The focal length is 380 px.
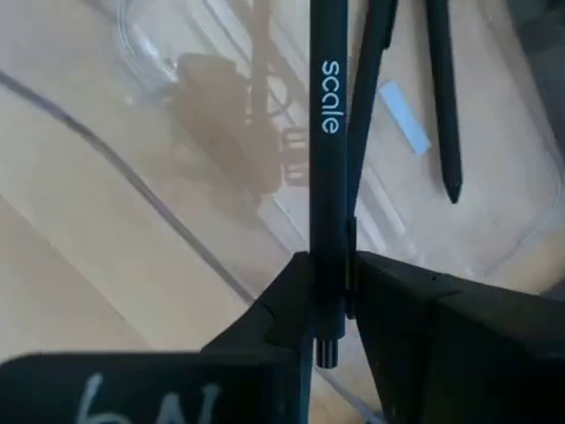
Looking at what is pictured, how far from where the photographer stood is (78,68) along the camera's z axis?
0.15 m

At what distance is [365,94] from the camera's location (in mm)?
169

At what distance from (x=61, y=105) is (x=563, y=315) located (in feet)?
0.58

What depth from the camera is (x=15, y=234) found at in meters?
0.17

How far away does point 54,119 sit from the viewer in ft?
0.52

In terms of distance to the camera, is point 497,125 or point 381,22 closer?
point 381,22

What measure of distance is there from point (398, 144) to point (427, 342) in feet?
0.43

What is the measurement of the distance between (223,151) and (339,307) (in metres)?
0.10

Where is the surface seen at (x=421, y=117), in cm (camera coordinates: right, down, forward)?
(6.6, -4.5, 17.7)

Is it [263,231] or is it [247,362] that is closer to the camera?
[247,362]

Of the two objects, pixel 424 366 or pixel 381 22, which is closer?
pixel 424 366

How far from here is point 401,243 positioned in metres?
0.20

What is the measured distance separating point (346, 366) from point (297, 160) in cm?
12.5

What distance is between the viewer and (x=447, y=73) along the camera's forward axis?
0.561ft

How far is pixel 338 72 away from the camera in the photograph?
0.314 feet

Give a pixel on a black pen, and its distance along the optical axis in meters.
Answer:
[327,105], 0.096 meters

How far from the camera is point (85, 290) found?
179 millimetres

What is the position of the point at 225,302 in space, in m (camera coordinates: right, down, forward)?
(-0.029, 0.046, 0.194)
